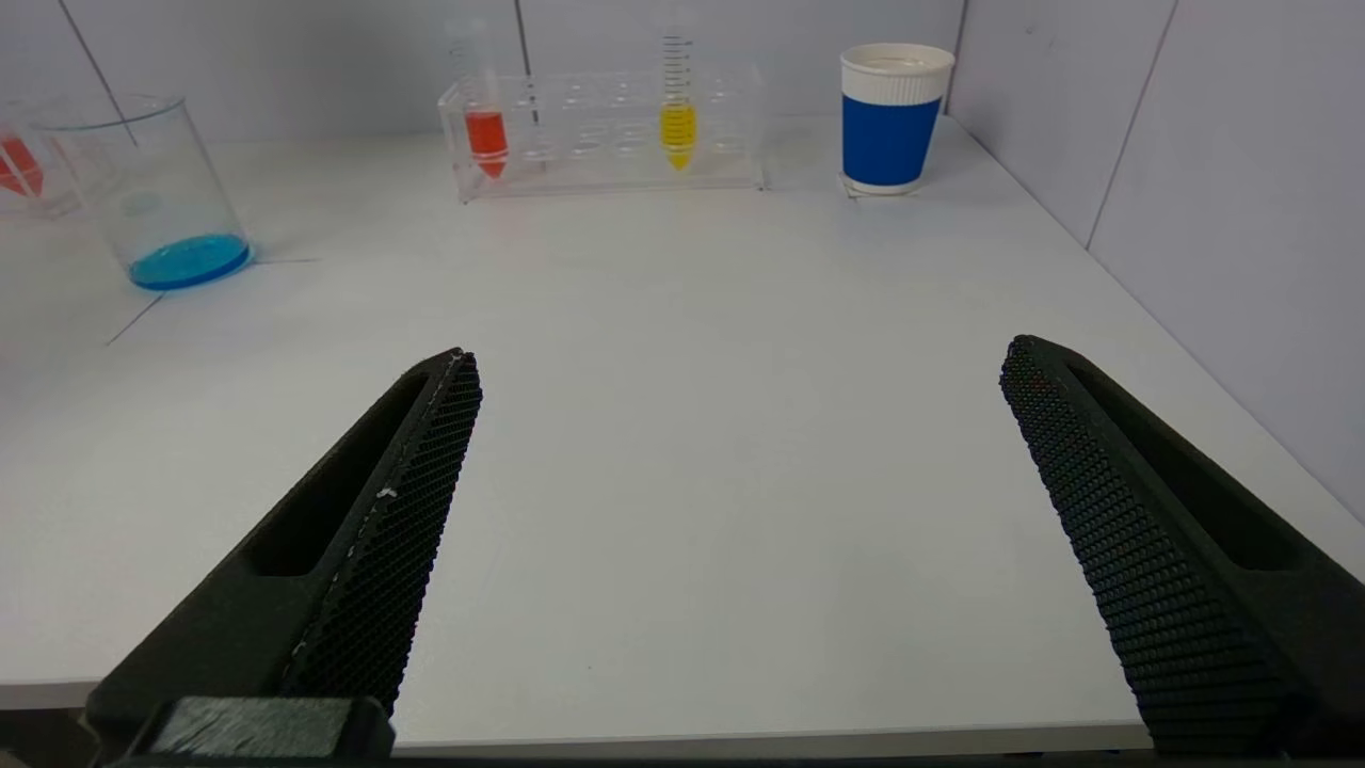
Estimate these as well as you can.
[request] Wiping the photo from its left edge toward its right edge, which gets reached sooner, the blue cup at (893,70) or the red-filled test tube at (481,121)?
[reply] the red-filled test tube
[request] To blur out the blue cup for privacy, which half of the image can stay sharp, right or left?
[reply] left
